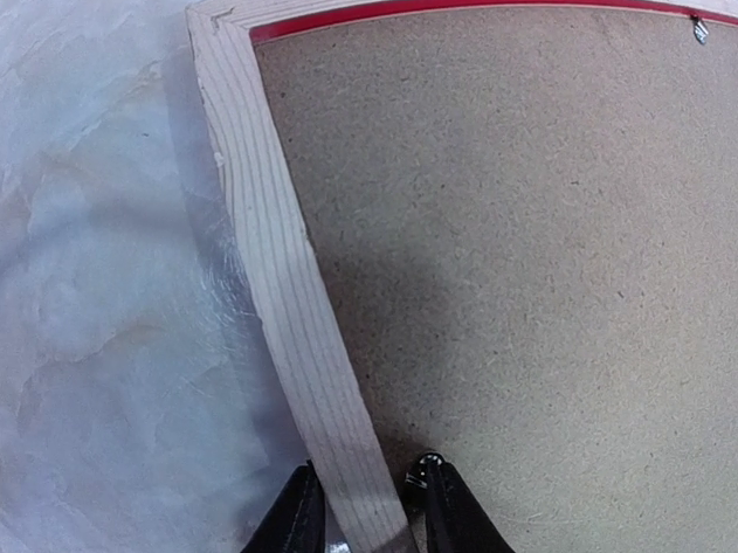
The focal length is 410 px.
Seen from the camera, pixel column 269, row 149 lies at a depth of 8.6 cm.
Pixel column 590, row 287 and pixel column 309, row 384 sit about 7.9 cm from each other.
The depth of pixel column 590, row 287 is 10.4 cm.
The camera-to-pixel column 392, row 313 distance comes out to 9.7 cm.
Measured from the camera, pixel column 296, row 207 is 8.6 cm away.
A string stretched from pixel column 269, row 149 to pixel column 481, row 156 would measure 5.4 cm.
